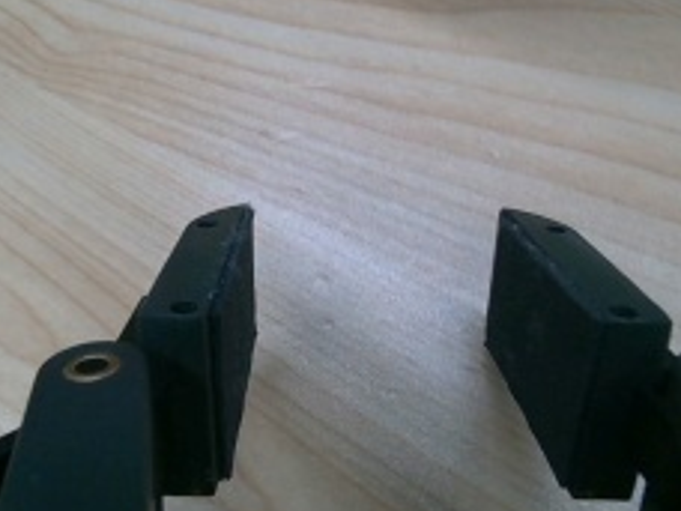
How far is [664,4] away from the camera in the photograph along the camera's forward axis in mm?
149

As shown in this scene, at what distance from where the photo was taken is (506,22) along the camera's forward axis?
0.492 feet

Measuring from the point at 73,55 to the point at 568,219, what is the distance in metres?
0.121

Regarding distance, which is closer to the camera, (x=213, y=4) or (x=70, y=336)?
(x=70, y=336)

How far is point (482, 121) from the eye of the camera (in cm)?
13.6

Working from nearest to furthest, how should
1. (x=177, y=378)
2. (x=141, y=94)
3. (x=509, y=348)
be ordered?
(x=177, y=378)
(x=509, y=348)
(x=141, y=94)

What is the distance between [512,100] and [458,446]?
0.242 feet

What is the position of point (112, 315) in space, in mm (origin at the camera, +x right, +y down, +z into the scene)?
(-43, 11, 121)

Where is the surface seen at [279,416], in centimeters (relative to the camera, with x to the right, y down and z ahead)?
(-1.0, 2.7, 11.0)

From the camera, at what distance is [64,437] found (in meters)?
0.057

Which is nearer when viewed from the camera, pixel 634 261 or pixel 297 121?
pixel 634 261

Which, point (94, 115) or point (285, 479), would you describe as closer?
point (285, 479)

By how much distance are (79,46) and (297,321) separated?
94 millimetres

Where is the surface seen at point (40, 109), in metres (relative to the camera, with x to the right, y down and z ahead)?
(-0.070, -0.034, 0.148)

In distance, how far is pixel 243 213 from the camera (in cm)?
9.5

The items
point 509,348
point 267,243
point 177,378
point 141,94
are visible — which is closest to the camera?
point 177,378

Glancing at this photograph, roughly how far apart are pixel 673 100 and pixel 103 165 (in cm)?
12.1

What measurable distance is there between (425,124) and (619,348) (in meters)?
0.078

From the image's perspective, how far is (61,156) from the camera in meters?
0.140

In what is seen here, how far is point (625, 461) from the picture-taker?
75 millimetres

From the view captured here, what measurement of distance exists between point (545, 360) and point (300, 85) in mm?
89

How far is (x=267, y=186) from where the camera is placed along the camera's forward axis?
0.132 metres

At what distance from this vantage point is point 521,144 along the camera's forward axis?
0.436ft
